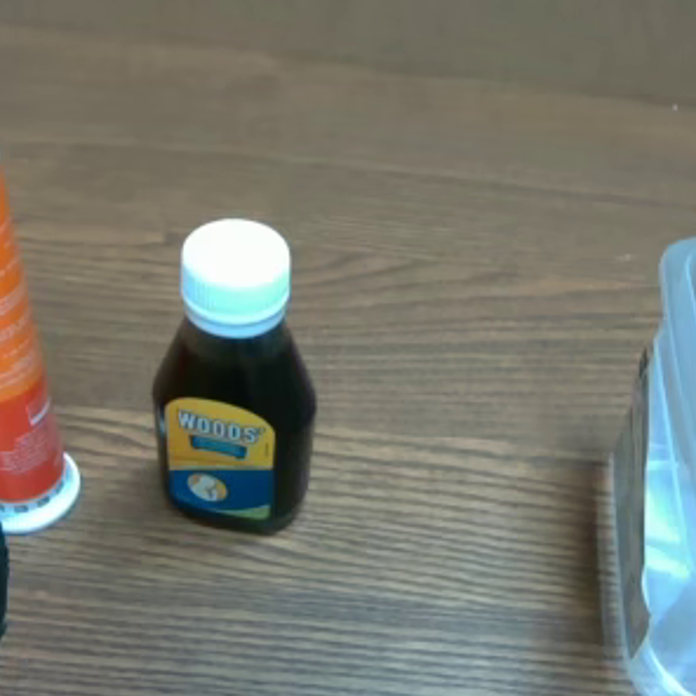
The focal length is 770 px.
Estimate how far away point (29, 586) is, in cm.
24.3
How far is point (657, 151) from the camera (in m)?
0.535
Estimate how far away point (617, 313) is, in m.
0.388
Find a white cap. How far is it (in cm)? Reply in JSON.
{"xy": [233, 283], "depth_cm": 20.2}
